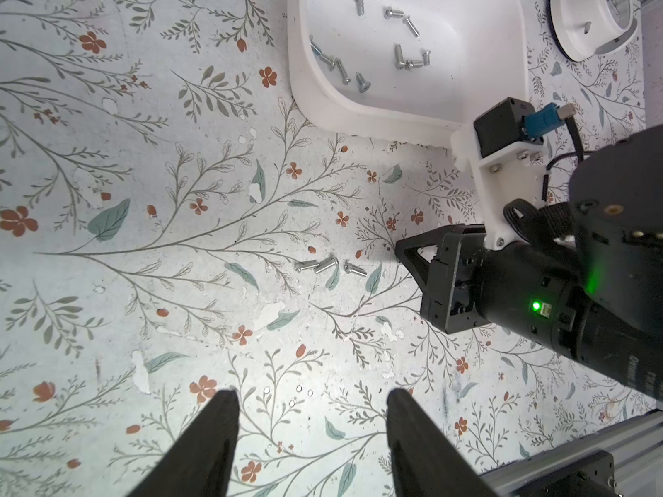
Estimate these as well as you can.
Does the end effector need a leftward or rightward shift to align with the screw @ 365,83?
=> right
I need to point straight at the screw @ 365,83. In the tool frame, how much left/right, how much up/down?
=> right 4.7 centimeters, then up 9.8 centimeters
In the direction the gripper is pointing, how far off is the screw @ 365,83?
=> 25.1 centimeters
